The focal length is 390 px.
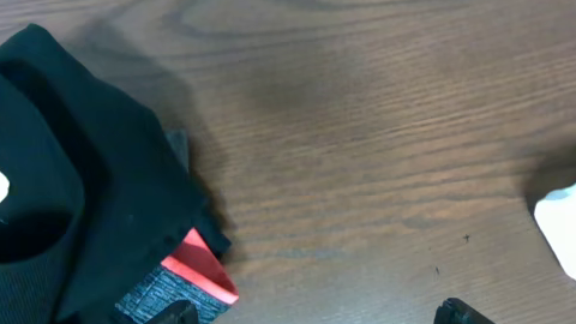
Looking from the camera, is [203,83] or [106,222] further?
[203,83]

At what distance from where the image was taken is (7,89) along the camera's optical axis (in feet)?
0.69

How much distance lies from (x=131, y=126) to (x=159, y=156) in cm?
2.3

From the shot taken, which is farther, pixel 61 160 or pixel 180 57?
pixel 180 57

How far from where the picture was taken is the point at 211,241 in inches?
11.76

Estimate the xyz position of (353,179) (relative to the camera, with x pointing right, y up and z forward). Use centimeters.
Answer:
(5.7, -1.5, 33.6)

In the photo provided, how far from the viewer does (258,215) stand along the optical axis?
1.095ft

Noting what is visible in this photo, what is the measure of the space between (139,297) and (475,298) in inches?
10.12

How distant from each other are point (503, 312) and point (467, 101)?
18.6cm

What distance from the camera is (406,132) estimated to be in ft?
1.13

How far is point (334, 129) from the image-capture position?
1.141ft

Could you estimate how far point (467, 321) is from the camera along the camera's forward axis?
0.244 ft

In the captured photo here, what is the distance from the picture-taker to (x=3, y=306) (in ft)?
0.60

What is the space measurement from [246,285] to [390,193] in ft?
0.47

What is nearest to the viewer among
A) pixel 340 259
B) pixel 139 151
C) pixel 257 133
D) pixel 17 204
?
pixel 17 204

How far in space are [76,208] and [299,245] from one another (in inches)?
6.94

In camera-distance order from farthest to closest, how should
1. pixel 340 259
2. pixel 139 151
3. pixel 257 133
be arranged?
1. pixel 257 133
2. pixel 340 259
3. pixel 139 151

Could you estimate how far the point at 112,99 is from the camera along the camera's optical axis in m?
0.24

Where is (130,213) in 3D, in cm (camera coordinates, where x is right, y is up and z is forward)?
(-8.9, -2.9, 22.6)

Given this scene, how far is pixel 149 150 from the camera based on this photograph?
237 millimetres

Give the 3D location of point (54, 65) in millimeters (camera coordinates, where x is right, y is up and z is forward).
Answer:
(-130, 54, 231)

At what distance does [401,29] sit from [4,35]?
1.217ft

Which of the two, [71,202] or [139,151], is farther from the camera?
[139,151]
